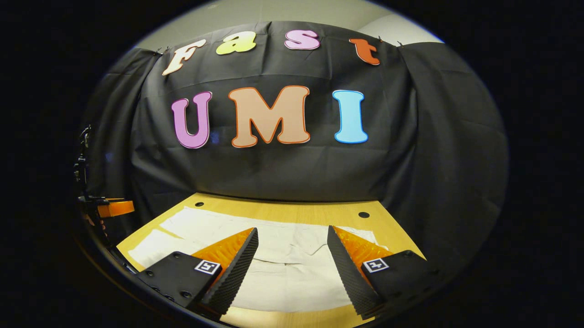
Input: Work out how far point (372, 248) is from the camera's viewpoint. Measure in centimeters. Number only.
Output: 8.9
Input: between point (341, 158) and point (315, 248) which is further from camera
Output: point (341, 158)
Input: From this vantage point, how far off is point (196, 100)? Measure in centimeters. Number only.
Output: 51.6
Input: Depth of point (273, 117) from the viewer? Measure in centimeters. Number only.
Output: 56.1
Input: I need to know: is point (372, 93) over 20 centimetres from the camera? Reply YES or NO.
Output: YES
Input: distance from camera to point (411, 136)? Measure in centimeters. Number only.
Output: 56.1
